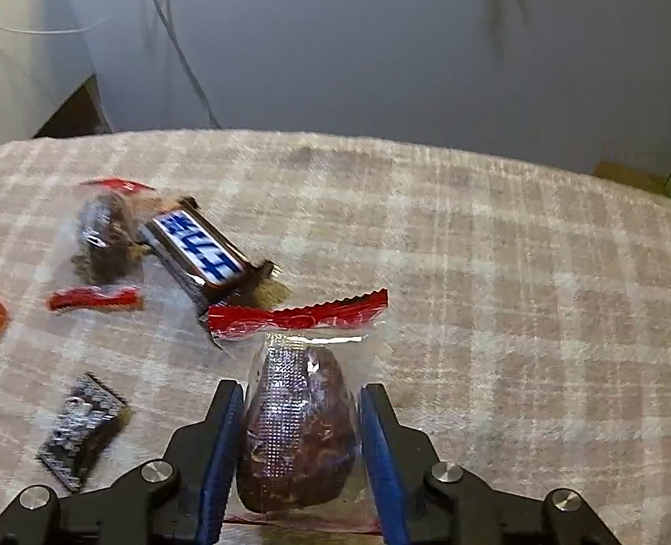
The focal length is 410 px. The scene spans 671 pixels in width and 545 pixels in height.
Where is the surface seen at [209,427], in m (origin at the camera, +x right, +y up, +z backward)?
(-0.029, -0.037, -0.090)

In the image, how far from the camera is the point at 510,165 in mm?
239

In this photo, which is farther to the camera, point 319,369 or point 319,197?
point 319,197

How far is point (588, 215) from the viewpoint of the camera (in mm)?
216

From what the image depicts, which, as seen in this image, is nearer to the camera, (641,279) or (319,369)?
(319,369)

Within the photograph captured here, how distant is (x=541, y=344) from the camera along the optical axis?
0.560ft

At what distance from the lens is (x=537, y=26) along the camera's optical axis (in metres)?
0.47

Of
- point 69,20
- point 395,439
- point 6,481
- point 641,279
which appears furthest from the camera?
point 69,20

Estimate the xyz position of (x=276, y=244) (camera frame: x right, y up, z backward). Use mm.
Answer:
(-29, 14, -205)

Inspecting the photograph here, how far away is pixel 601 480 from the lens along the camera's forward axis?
132mm

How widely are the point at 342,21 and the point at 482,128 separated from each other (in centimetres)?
28.9

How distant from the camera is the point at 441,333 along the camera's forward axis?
175mm

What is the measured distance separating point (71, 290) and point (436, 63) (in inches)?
23.08

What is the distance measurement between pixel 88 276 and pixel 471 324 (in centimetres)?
19.0

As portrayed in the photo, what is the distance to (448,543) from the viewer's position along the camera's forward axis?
60 mm

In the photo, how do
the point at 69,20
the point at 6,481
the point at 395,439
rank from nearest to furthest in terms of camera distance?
the point at 395,439 → the point at 6,481 → the point at 69,20

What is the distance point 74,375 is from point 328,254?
0.456ft

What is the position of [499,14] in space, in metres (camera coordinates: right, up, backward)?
(0.246, 0.372, -0.475)

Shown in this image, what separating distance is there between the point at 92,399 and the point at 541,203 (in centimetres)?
25.7

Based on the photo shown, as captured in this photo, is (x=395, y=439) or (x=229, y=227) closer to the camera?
(x=395, y=439)

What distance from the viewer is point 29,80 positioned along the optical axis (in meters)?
0.48

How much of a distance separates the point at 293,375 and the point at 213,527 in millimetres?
45

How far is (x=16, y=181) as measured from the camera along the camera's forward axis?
0.25 m
